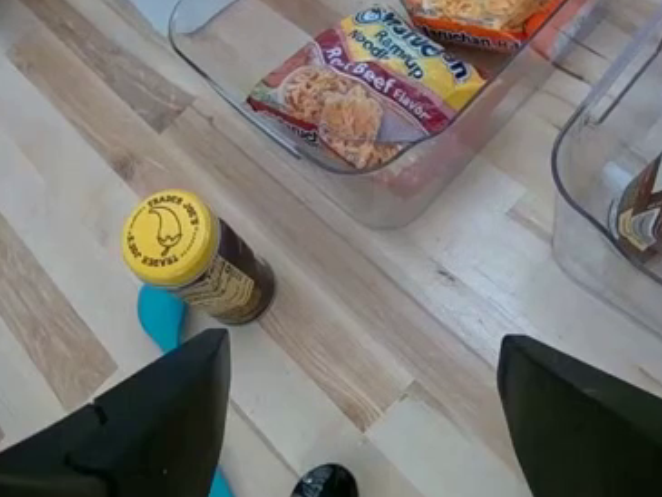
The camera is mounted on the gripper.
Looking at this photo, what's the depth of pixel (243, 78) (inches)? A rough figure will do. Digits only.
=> 18
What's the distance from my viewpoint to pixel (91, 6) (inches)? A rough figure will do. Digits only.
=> 20
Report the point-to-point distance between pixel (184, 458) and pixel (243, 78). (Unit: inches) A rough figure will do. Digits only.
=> 16
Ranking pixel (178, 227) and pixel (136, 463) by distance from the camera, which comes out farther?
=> pixel (178, 227)
